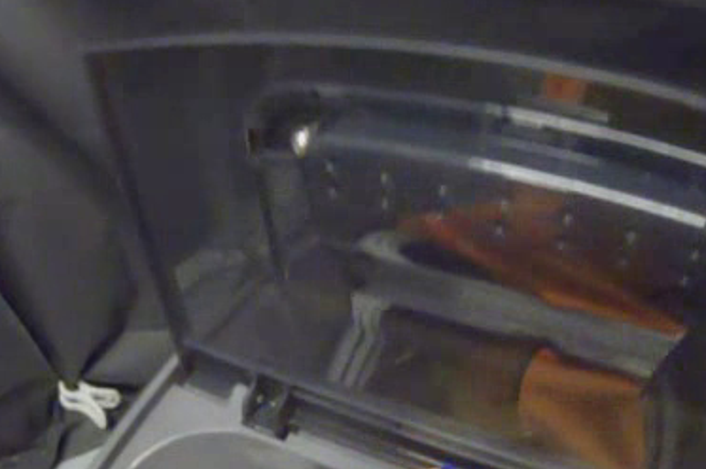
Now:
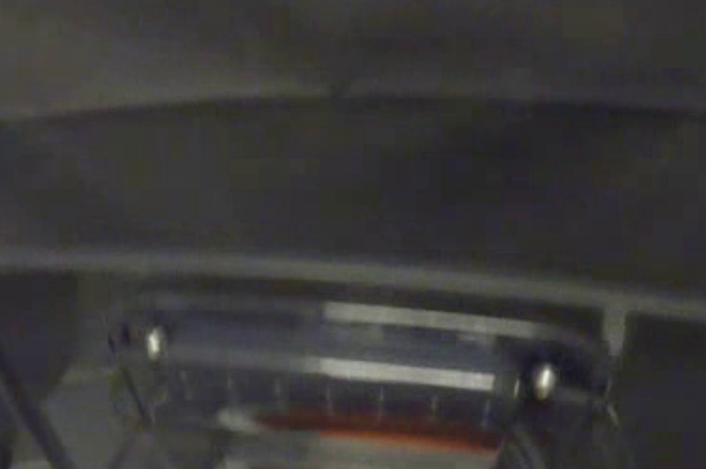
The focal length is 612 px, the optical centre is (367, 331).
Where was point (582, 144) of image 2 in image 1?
out of view
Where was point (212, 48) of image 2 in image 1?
out of view
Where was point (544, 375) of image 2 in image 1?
out of view
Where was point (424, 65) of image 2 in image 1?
out of view
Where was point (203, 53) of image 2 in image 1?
out of view
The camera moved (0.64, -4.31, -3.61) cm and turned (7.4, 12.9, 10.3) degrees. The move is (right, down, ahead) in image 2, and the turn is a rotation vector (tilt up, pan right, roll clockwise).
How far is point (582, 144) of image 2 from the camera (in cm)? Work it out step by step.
Same point in image 1: out of view, so can't triangulate
Depth ~ 44.7 cm
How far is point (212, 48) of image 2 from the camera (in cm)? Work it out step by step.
Same point in image 1: out of view, so can't triangulate
Depth ~ 41.3 cm
